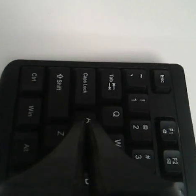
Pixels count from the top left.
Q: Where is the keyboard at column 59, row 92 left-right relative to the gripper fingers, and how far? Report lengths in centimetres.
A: About 1.8 cm left, I think.
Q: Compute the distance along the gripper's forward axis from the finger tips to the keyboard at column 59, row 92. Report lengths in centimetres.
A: It's 3.3 cm.
